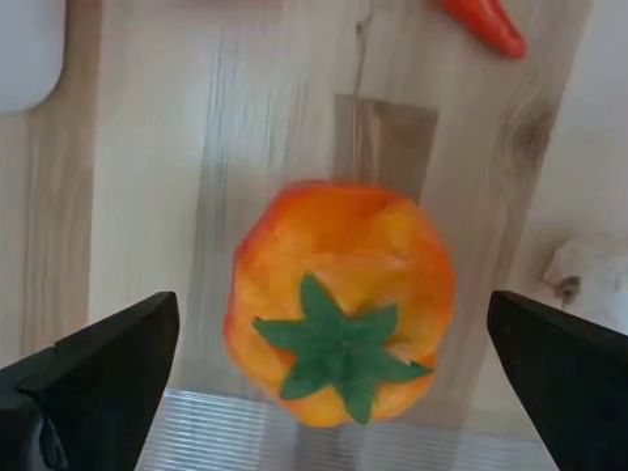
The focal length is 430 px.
how far forward must the claw go to be level with the orange tomato at pixel column 344, row 233 14mm
How far is the orange tomato at pixel column 344, row 233 laterally from where the fingertips are? right 4mm
How far should the fingers shift up or down, in the wrist frame, to be in line with the orange tomato at pixel column 344, row 233? up 17mm
